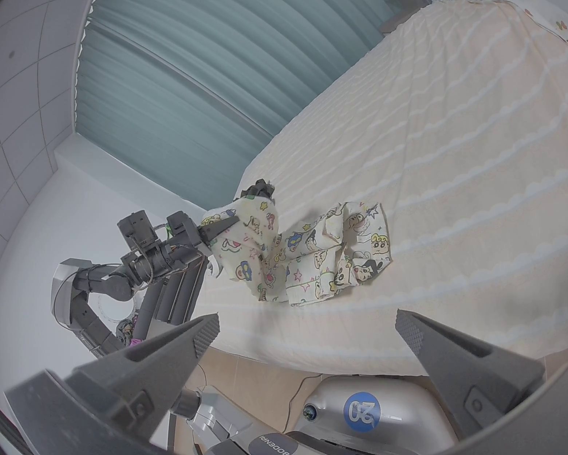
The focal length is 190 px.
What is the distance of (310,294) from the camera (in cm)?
36.6

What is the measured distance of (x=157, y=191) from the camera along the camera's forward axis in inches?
96.46

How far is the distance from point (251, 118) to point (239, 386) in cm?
223.6

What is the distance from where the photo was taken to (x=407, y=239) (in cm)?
26.0

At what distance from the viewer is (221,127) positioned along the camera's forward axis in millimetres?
1750

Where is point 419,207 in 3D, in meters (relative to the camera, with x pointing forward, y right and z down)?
(0.263, 0.222, -0.031)

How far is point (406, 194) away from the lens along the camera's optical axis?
29.3 cm

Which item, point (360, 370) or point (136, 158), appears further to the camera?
point (136, 158)

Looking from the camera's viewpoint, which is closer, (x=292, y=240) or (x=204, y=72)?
(x=292, y=240)

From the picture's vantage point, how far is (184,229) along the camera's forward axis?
1.175 feet

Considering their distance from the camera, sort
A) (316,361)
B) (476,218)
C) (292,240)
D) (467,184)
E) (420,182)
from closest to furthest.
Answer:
1. (476,218)
2. (467,184)
3. (420,182)
4. (316,361)
5. (292,240)

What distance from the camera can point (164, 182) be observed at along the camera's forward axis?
245.1 cm

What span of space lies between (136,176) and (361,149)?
9.900ft

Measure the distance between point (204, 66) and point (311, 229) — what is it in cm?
180.3

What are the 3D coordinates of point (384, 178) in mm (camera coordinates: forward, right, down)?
(352, 209, -101)

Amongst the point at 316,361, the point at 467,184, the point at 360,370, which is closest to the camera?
the point at 467,184

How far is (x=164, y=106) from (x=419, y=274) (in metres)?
2.349

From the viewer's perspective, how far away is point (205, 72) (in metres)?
1.304

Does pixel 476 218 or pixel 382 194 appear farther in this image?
pixel 382 194

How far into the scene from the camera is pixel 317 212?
0.496 meters

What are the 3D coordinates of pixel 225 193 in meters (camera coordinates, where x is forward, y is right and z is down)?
(2.541, -0.805, -0.467)

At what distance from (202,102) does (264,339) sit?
1980 millimetres

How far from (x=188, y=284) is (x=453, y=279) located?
2.669 metres
